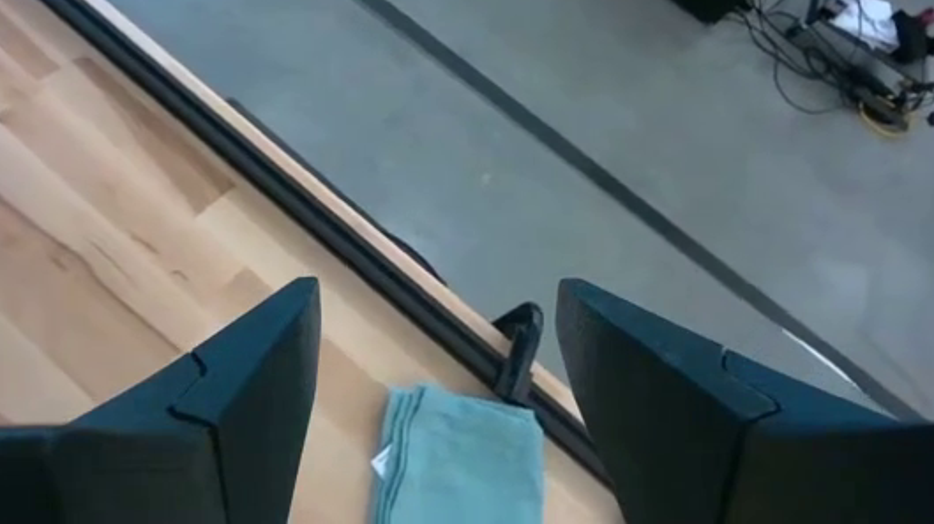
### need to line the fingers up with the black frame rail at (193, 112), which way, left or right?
It's left for the black frame rail at (193, 112).

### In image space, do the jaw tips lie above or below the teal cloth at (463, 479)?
In the 2D image, the jaw tips are above the teal cloth at (463, 479).

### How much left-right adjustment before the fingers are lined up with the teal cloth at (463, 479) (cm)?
Roughly 3.3 centimetres right.

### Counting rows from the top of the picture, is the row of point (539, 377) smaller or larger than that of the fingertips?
The row number is larger for point (539, 377).

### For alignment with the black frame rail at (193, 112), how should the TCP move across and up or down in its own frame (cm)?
It's 17.9 centimetres left and 3.8 centimetres down in the gripper's frame.

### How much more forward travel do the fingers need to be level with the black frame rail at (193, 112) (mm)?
It's 365 millimetres.

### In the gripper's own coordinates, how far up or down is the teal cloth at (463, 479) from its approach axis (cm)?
In the gripper frame, the vertical correction needed to align with the teal cloth at (463, 479) is 26.2 centimetres down.

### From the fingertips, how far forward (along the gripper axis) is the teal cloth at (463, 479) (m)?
Something like 0.209 metres.

